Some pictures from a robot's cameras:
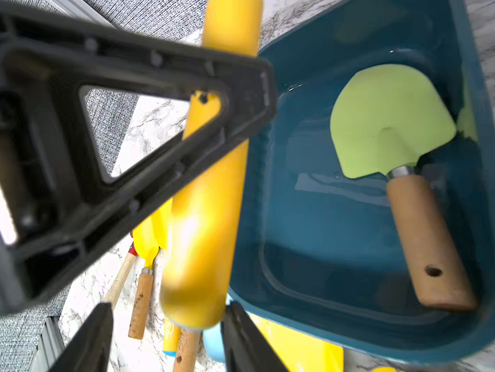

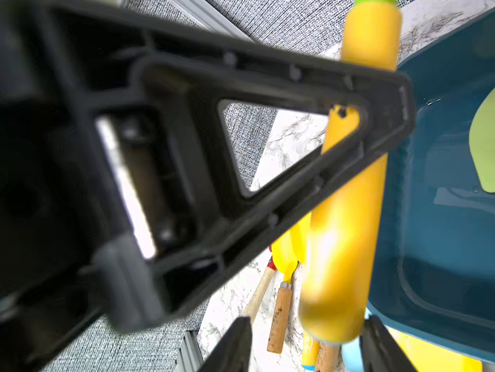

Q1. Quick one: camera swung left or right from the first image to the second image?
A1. left

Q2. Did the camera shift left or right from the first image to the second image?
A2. left

